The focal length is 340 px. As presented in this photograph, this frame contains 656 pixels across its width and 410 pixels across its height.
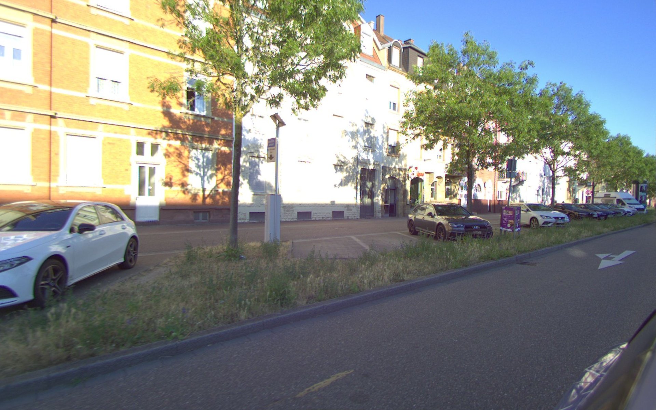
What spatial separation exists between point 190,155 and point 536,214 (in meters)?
18.8

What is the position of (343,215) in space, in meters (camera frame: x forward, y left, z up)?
(22.96, -1.34, -0.96)

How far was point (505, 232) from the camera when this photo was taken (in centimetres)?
1266

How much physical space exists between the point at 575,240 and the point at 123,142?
18.6 meters

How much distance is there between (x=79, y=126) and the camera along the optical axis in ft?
44.4

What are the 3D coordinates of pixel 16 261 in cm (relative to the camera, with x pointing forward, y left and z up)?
(418, 378, -72)

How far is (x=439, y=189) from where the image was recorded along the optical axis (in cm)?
3052

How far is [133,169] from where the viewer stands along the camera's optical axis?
48.7 ft

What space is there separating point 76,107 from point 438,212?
14889 mm

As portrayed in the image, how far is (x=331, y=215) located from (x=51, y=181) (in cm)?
1433

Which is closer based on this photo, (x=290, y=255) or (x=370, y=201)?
(x=290, y=255)

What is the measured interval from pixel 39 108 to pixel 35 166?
6.78 ft

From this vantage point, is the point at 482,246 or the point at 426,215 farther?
the point at 426,215

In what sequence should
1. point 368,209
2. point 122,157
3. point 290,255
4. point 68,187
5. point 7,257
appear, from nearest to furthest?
point 7,257, point 290,255, point 68,187, point 122,157, point 368,209

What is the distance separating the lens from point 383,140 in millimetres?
25699

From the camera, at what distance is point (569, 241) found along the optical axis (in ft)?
40.4

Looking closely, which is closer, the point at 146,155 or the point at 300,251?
the point at 300,251

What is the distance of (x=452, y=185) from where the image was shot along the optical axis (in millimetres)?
32774

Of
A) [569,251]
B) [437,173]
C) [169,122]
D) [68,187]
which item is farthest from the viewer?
[437,173]

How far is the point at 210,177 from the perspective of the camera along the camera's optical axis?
680 inches

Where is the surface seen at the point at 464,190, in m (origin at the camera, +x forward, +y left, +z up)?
(34.34, -14.27, 1.07)

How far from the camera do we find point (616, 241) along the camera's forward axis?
13505 mm

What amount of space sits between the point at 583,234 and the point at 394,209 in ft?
46.0
